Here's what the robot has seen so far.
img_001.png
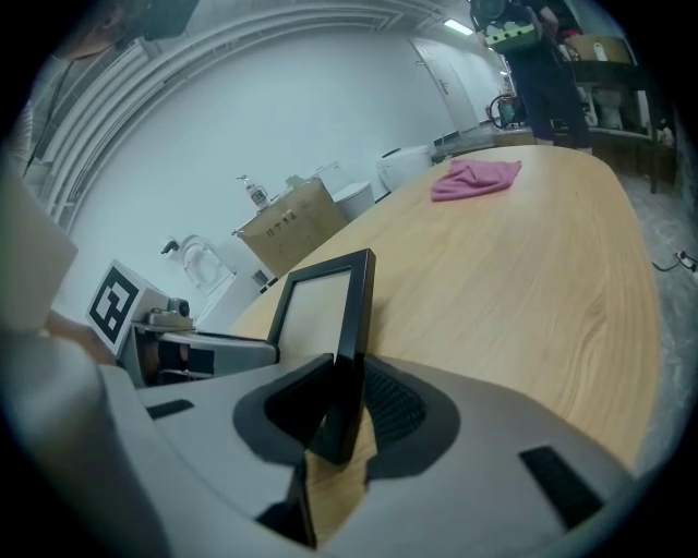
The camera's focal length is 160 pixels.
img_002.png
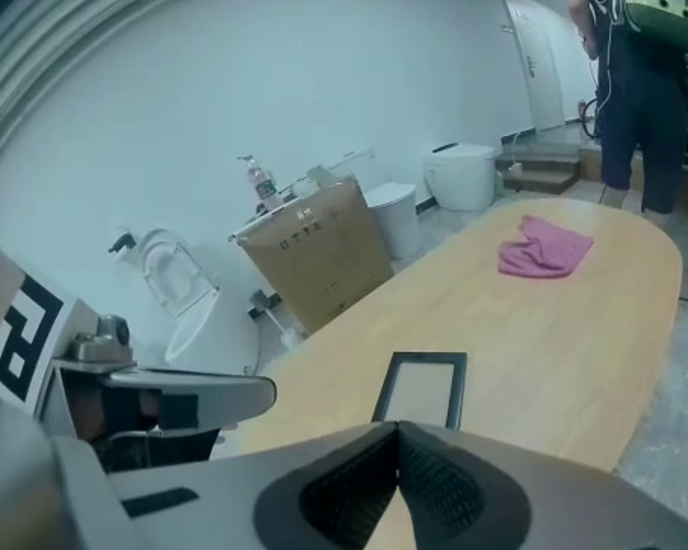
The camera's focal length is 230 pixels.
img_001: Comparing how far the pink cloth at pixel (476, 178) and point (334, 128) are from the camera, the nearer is the pink cloth at pixel (476, 178).
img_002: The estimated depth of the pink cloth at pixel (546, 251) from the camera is 32 cm.
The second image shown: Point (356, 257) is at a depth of 109 cm.
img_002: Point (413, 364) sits 29 cm from the camera.
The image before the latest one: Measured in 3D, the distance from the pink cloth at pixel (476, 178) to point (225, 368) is 41 cm.
